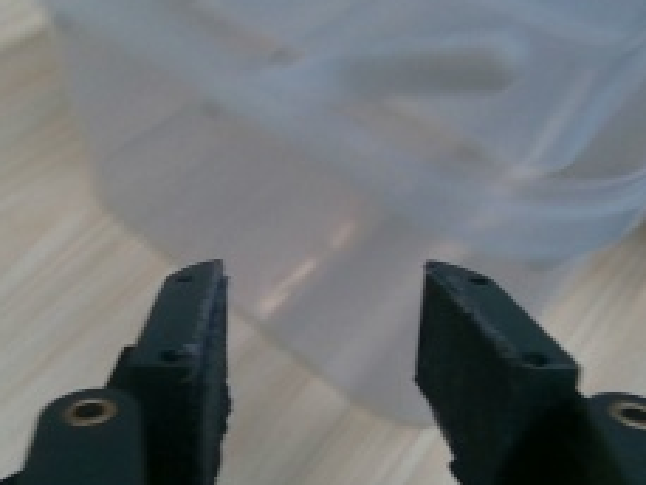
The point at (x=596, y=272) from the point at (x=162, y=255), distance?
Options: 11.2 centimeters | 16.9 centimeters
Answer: 16.9 centimeters
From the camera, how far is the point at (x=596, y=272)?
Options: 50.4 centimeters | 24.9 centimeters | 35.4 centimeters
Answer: 24.9 centimeters
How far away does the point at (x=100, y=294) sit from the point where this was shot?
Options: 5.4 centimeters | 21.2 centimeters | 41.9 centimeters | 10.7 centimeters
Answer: 21.2 centimeters
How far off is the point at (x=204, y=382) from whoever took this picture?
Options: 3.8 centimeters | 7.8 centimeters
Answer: 7.8 centimeters
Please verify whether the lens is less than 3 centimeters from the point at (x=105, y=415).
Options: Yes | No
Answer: No
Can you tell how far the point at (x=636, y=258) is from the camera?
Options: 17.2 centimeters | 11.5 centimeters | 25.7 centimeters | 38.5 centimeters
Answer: 25.7 centimeters
